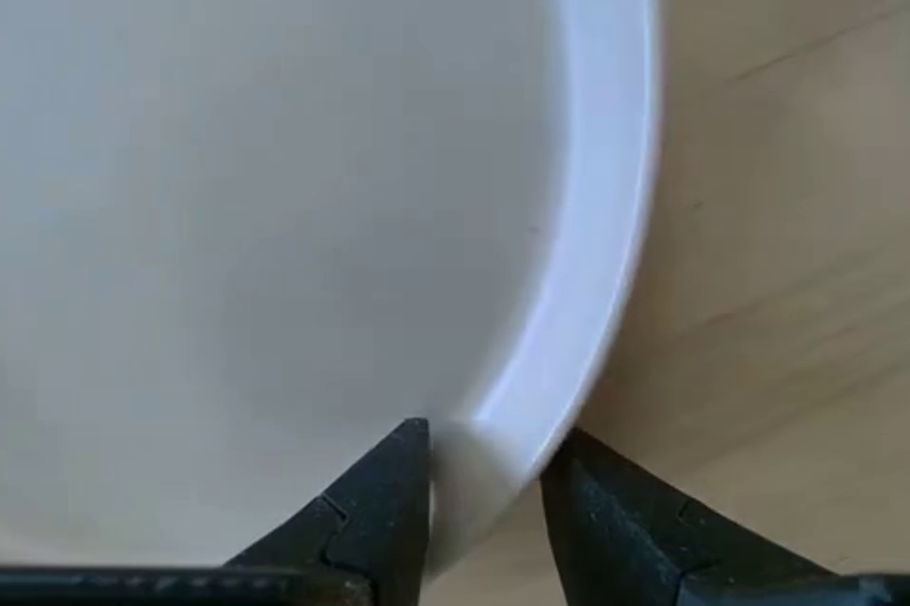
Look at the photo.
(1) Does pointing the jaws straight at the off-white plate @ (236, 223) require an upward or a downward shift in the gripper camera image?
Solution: Up
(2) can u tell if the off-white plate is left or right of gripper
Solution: Left
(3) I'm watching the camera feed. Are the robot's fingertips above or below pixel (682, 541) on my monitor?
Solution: Above
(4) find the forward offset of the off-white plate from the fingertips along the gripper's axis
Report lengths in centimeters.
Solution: Approx. 0.9 centimetres
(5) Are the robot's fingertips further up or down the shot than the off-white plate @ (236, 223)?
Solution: Down
